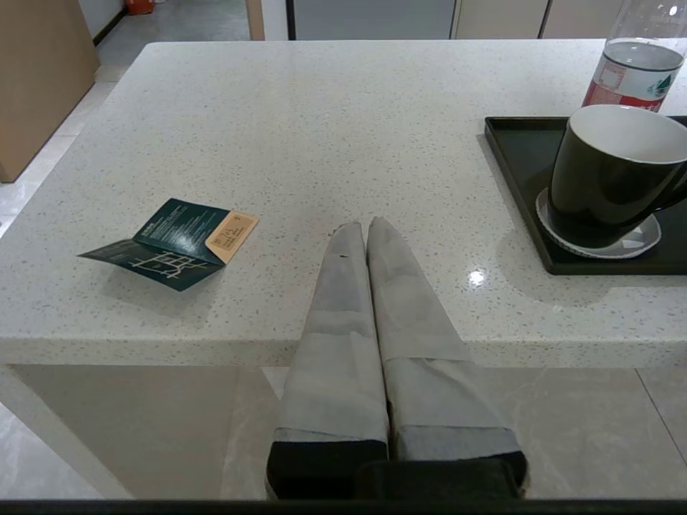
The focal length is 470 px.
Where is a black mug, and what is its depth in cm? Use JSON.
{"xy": [631, 165], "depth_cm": 33.3}
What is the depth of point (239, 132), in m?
0.57
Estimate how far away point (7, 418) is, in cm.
121.9
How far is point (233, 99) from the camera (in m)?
0.63
